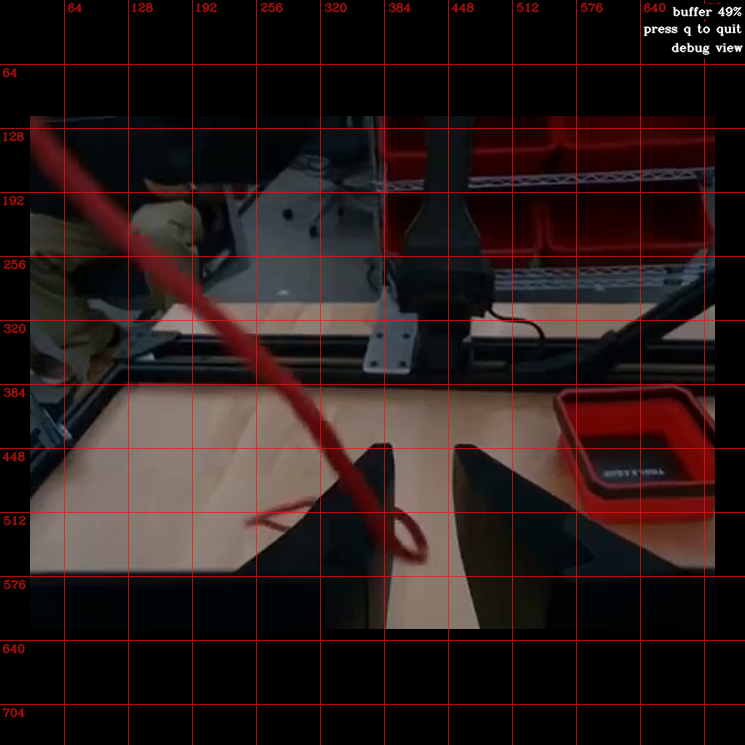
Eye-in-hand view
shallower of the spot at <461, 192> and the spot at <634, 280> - the spot at <461, 192>
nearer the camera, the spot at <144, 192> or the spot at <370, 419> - the spot at <370, 419>
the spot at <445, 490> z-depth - 42 cm
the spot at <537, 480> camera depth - 43 cm
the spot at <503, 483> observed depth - 8 cm
